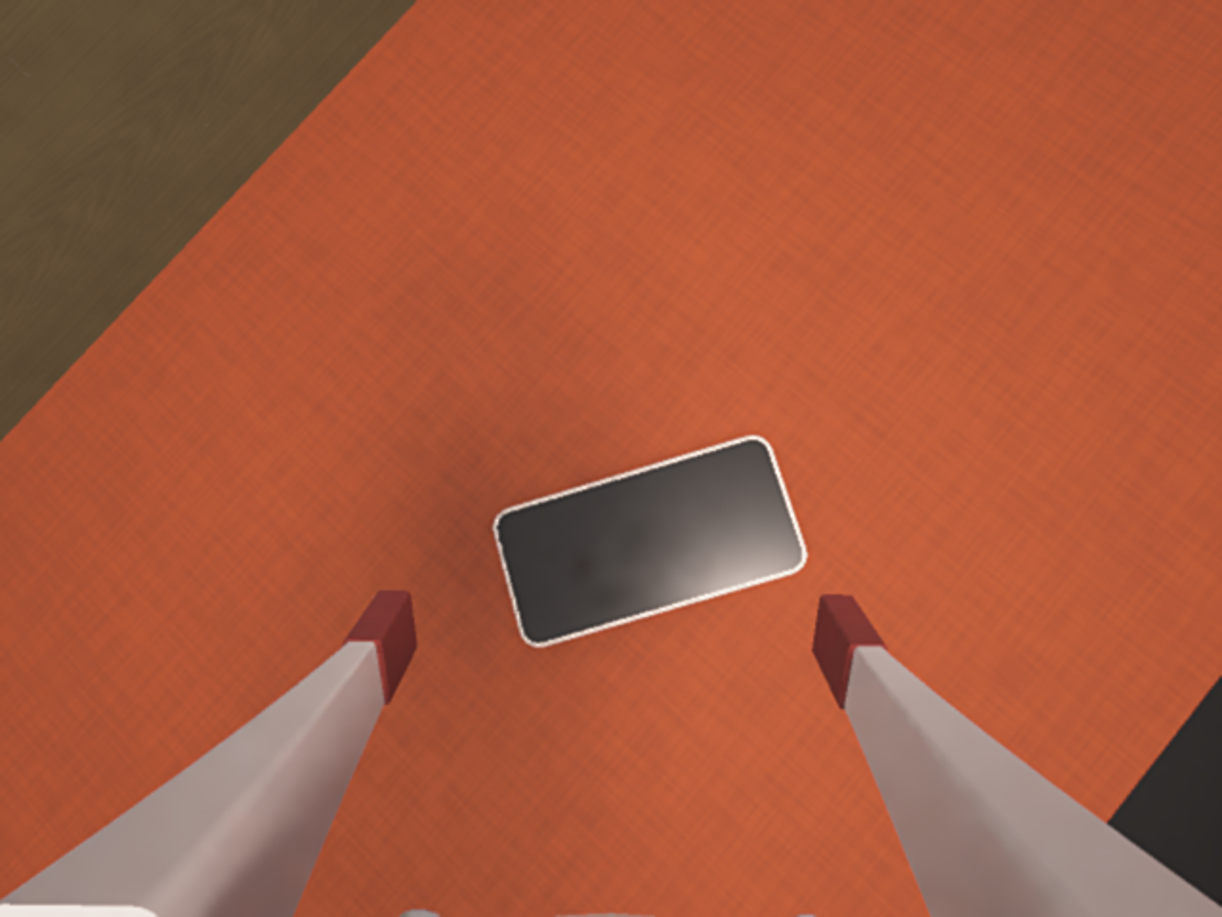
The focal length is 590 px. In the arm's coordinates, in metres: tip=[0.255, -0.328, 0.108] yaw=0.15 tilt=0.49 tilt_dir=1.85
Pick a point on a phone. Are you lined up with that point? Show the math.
Phone: pixel (648, 541)
Going straight down, the gripper lands at: (636, 575)
Offset right in the image ~ 0.006 m
Offset up in the image ~ 0.016 m
Image right, in the arm's axes = (cos(yaw), sin(yaw)) = (cos(0.15), sin(0.15)) = (0.989, 0.149)
Image up, in the arm's axes = (-sin(yaw), cos(yaw)) = (-0.149, 0.989)
Move = offset right * image right + offset up * image up = 0.006 * (0.989, 0.149) + 0.016 * (-0.149, 0.989) = (0.004, 0.017) m
Goal = tip + move = (0.255, -0.328) + (0.004, 0.017) = (0.259, -0.311) m
Distance to move = sqrt(0.004**2 + 0.017**2) = 0.017 m
Lined up (within 0.02 m)? 0.017 < 0.02, so yes
